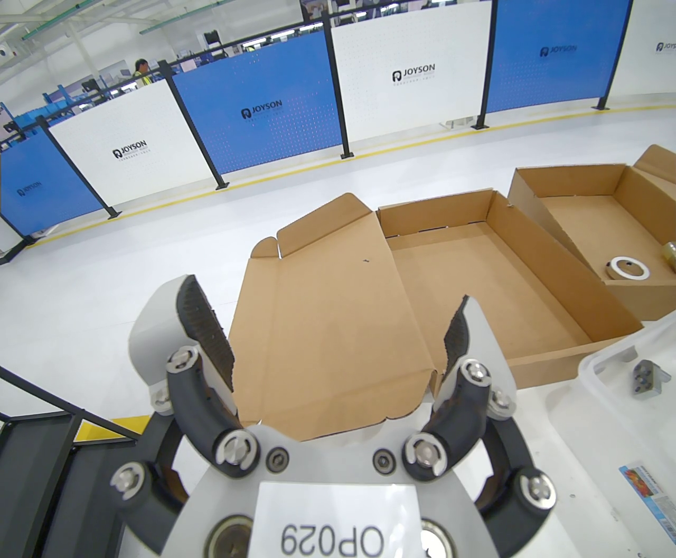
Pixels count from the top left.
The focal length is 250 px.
Q: Less than 4 feet from the camera: is that where the surface at x=234, y=224 is? Yes or no?
A: no
Q: So how far away from us is the surface at x=570, y=85 in this picture?
A: 7.5 feet
Q: Identify whichever of the surface at x=443, y=160 and the surface at x=223, y=179 lies farther from the camera.
A: the surface at x=223, y=179
Q: Depth-wise, how much farther is the surface at x=334, y=89 than the surface at x=510, y=262?
A: 6.4 feet
